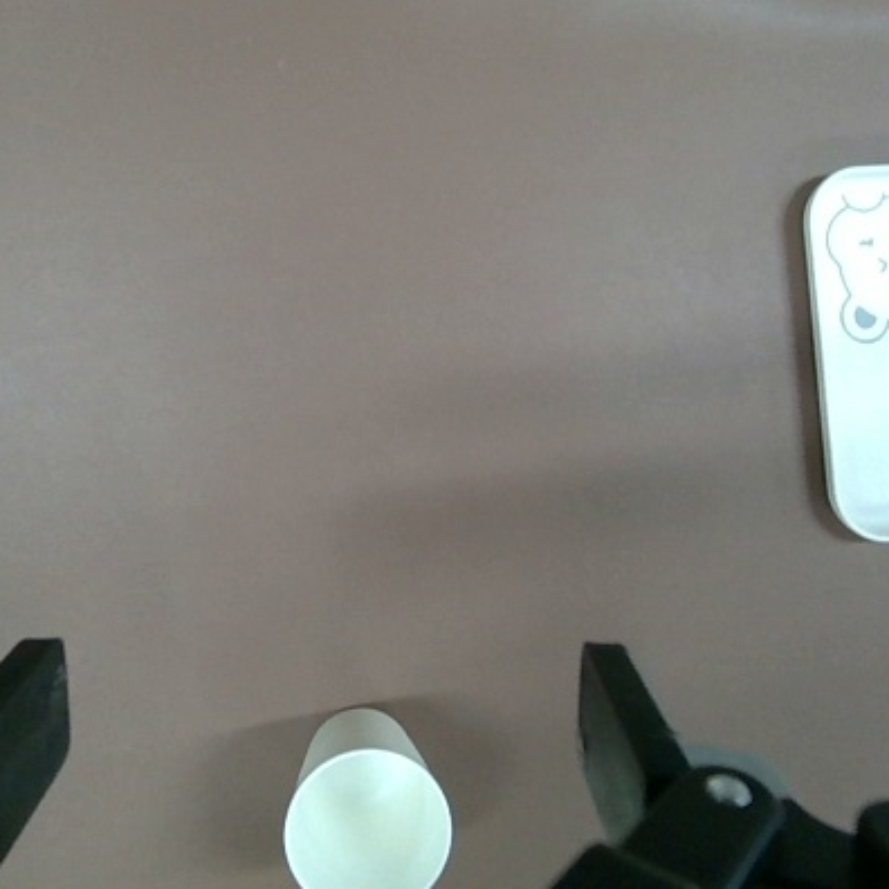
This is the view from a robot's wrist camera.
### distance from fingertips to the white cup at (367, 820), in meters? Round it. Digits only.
0.28

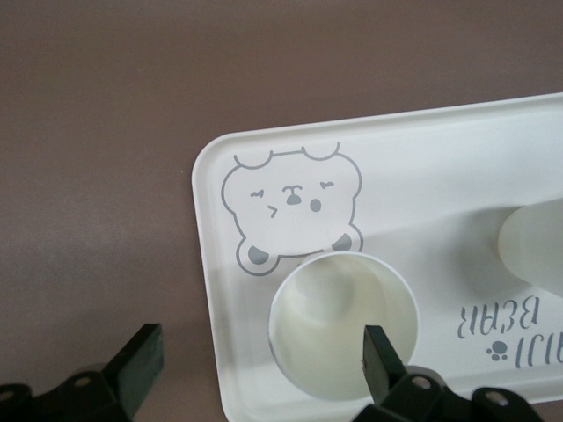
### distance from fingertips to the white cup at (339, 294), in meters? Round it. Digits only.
0.10

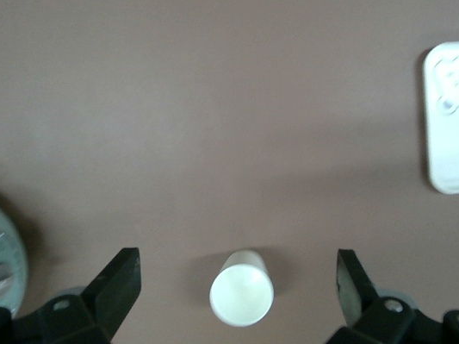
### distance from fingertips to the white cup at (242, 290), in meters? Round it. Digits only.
0.28

